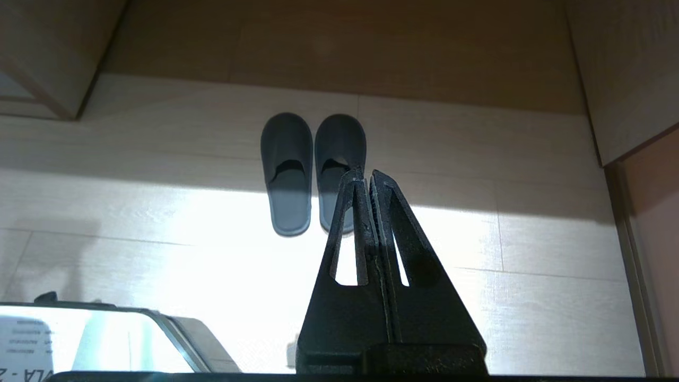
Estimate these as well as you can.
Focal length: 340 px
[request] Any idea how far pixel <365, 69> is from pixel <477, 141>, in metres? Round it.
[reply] My estimate is 0.32 m.
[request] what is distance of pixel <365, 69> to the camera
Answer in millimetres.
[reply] About 830 mm from the camera.
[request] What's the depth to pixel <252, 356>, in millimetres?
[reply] 596 mm.
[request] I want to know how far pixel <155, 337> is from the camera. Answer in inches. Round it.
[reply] Estimated at 15 in.
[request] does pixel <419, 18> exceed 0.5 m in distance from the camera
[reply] yes
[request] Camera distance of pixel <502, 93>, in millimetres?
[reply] Estimated at 819 mm.
